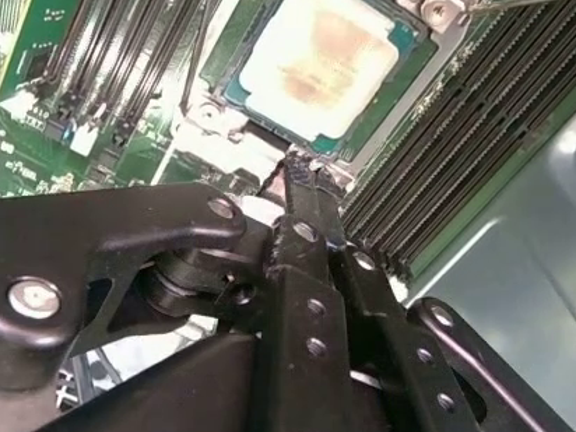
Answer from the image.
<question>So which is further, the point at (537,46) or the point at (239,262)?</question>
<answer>point at (537,46)</answer>
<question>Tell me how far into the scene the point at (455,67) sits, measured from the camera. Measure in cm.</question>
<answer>19.6</answer>
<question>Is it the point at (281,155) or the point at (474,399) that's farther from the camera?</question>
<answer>point at (281,155)</answer>
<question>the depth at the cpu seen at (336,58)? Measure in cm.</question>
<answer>18.7</answer>
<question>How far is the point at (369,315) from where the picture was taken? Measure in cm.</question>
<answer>10.5</answer>
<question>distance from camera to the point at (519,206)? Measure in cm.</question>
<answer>21.3</answer>
